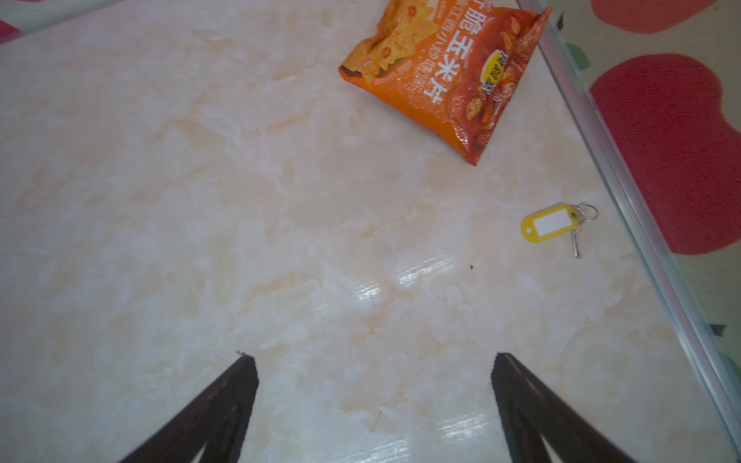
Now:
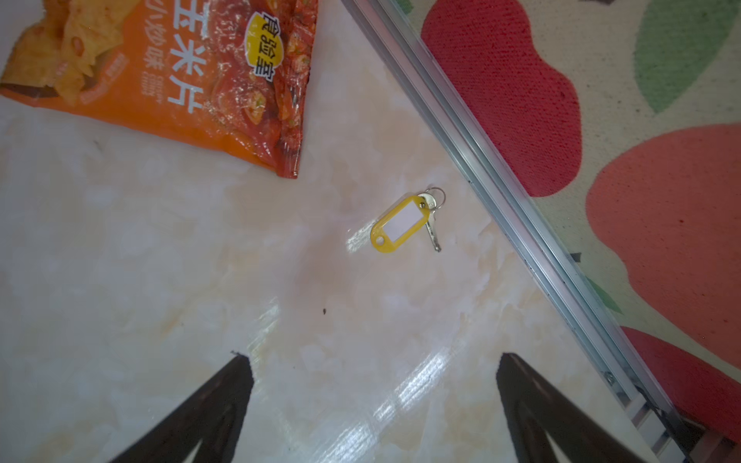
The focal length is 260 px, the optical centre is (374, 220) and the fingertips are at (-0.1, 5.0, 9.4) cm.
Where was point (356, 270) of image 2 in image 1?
[503, 247]
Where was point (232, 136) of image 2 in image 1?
[451, 123]
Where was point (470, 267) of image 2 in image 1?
[604, 282]
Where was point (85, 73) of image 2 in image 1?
[382, 67]
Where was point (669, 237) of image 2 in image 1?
out of view
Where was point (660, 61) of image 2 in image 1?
out of view
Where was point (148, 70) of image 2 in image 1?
[421, 72]
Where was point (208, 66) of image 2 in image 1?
[456, 77]
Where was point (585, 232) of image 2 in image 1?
[736, 302]
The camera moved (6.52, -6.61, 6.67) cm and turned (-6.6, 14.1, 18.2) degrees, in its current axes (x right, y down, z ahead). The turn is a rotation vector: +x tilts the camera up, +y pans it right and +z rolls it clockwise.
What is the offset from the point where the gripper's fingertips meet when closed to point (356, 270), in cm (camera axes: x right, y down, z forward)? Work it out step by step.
Match in image 1: (503, 247)
Lens distortion: small
Without the rotation = (503, 247) rotated by (6.6, -14.1, -18.2) degrees = (429, 188)
Disparity in y = 188 - 270 = -82 px
Pixels from centre = 188 - 220 = -32 px
Depth = (focal length * move down - pixels from centre * move ahead) / disparity = (260 * (-6.61) - (-32) * 6.67) / (-82) = (-1718.6 - (-213.44)) / (-82) = -1505.16 / (-82) = 18.4 cm
Right of the camera ~ -1.2 cm
Down from the camera ~ 3.3 cm
Offset = (right, down, depth) - fingertips = (-1.2, 3.3, 18.4) - (-0.1, 5.0, 9.4) = (-1.1, -1.7, 9.0) cm
If I closed now, would that point be between the fingertips? no
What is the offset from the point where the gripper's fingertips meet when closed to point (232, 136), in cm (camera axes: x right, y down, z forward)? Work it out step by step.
Match in image 1: (451, 123)
Lens distortion: small
Without the rotation = (451, 123) rotated by (6.6, -14.1, -18.2) degrees = (349, 81)
Disparity in x = 349 - 232 = 117 px
Pixels from centre = 349 - 374 = -25 px
Depth = (focal length * move right - pixels from centre * move ahead) / disparity = (260 * 6.52 - (-25) * 6.67) / 117 = (1695.2 - (-166.75)) / 117 = 1861.95 / 117 = 15.9 cm
Right of the camera ~ -8.7 cm
Down from the camera ~ -4.8 cm
Offset = (right, down, depth) - fingertips = (-8.7, -4.8, 15.9) - (-0.1, 5.0, 9.4) = (-8.6, -9.8, 6.5) cm
If I closed now, would that point be between the fingertips? no
